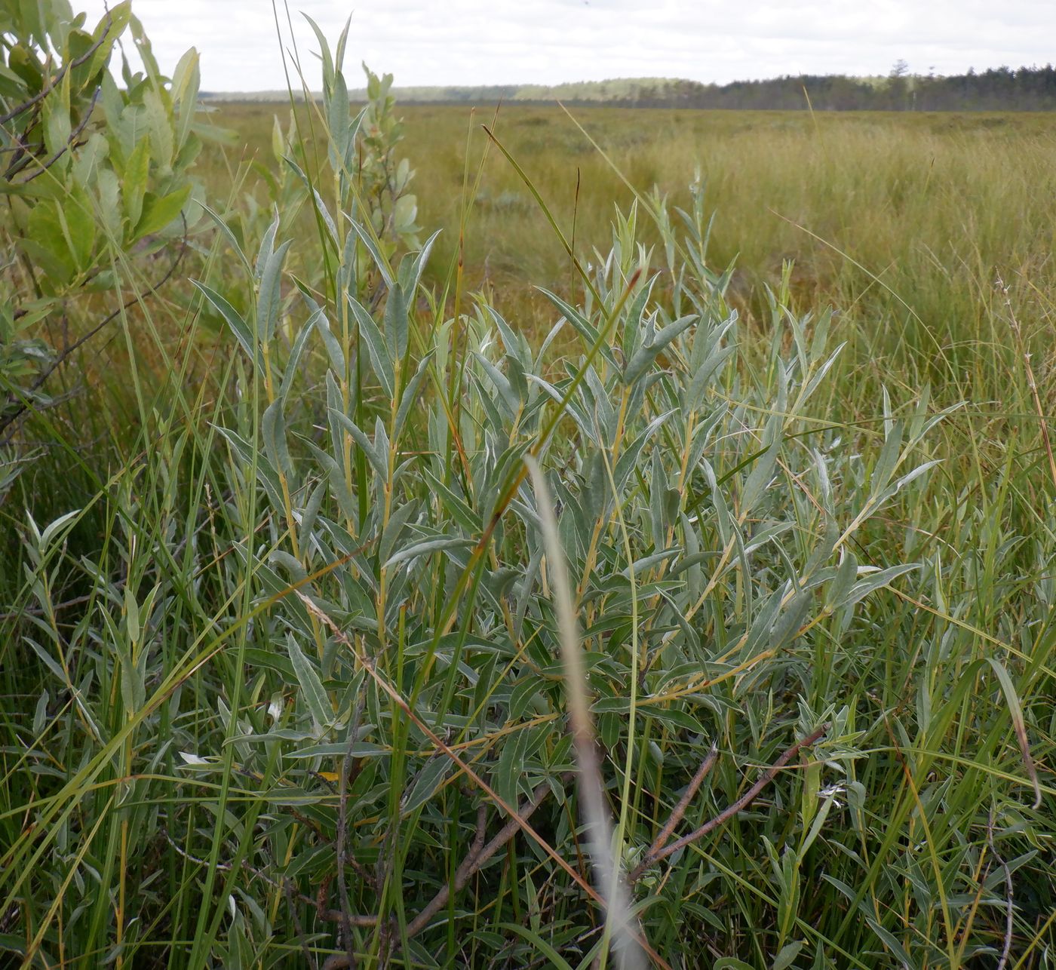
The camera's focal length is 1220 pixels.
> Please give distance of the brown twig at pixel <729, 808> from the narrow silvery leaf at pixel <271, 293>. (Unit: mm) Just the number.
457
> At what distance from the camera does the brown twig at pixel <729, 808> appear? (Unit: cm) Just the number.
83.2
